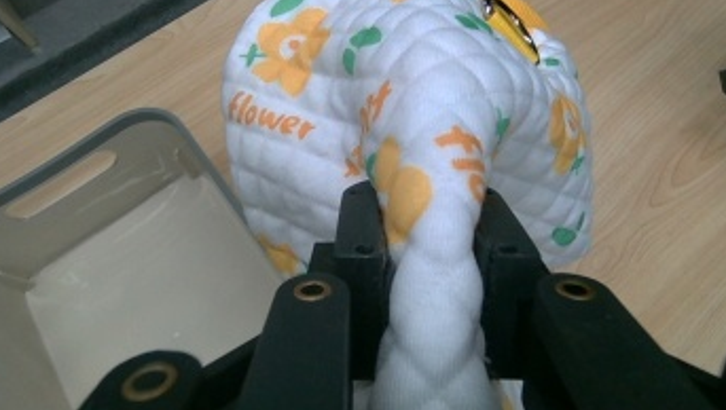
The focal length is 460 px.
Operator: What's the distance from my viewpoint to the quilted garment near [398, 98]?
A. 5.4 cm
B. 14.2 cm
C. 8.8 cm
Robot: C
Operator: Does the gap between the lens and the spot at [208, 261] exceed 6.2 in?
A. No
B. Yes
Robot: B
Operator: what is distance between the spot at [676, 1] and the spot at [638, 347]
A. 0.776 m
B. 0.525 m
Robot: B
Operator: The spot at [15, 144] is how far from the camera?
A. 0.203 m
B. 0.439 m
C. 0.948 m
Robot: B
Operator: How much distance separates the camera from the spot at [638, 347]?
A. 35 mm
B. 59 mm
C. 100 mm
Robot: B
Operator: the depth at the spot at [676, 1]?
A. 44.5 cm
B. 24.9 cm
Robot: A
